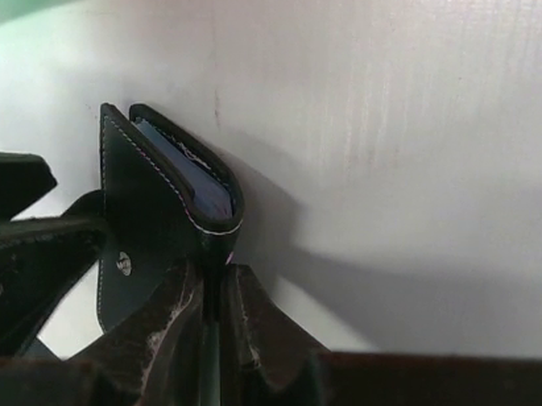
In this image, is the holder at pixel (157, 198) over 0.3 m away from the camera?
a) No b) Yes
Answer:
a
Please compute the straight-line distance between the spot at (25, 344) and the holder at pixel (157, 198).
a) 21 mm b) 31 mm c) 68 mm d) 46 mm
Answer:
c
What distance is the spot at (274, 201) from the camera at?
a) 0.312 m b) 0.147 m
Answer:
b
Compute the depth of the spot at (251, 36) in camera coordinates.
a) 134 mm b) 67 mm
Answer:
a
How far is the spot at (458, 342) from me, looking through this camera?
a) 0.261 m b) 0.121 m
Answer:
b
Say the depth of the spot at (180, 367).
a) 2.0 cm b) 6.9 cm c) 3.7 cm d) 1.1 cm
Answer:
b
